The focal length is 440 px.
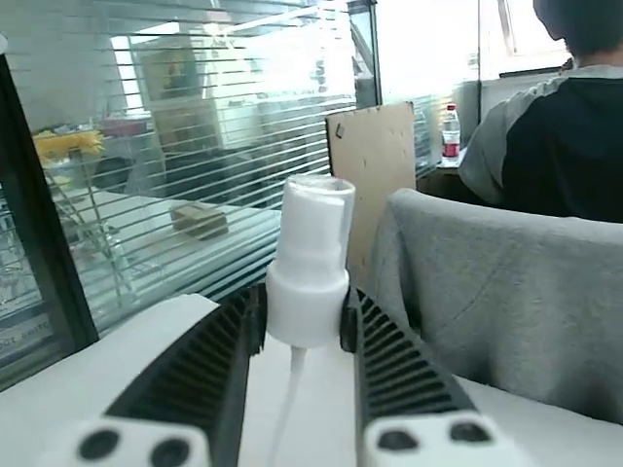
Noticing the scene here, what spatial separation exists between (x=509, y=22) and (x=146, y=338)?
2068mm

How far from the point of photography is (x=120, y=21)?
29.80 inches

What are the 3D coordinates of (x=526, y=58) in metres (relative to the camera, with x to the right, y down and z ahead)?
(0.946, -0.804, 2.025)

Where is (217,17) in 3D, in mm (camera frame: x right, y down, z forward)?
(-214, -451, 917)

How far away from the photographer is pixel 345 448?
482 millimetres

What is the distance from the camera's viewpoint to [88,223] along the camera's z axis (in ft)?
2.465

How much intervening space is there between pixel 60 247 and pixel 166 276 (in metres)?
0.231

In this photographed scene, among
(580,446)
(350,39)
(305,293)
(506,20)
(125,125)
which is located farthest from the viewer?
(506,20)

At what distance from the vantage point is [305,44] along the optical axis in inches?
44.86

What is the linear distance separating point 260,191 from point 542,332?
2.346ft

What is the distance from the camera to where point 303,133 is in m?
1.177

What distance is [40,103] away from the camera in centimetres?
66.9

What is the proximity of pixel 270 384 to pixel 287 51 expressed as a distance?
82.7 centimetres

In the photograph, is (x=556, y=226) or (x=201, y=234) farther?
(x=201, y=234)

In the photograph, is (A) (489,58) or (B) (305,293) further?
(A) (489,58)

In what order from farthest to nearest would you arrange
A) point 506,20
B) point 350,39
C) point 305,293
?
point 506,20 → point 350,39 → point 305,293

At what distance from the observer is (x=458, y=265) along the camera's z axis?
566 mm

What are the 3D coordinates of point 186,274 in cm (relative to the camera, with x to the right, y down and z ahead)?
(-28.2, 8.7, 92.6)

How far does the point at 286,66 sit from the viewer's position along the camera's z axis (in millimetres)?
1095

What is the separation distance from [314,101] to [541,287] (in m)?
0.857

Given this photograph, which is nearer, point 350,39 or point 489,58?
point 350,39

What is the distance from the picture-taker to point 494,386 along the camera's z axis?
1.885 ft

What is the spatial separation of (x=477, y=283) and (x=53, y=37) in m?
0.716
